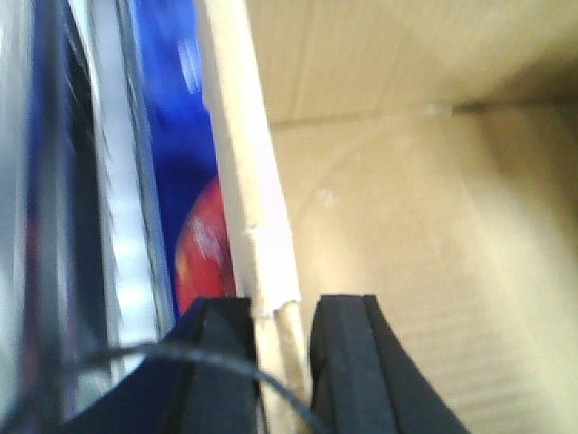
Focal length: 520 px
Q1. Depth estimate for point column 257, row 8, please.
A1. 22.8cm

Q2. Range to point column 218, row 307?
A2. 10.3cm

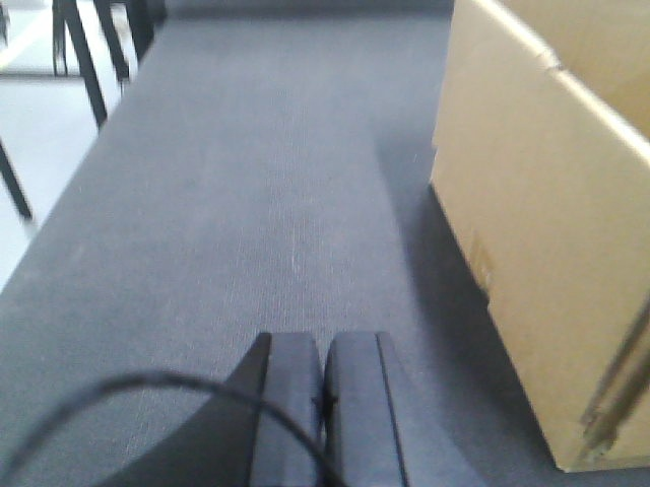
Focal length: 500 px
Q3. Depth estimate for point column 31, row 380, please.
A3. 34.6cm

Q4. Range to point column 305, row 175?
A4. 54.3cm

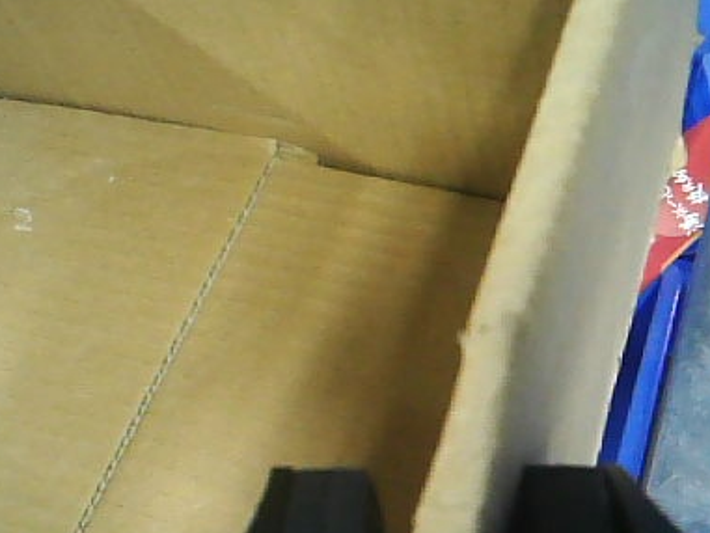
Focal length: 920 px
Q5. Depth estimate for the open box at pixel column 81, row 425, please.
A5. 32.2cm

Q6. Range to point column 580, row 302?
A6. 12.5cm

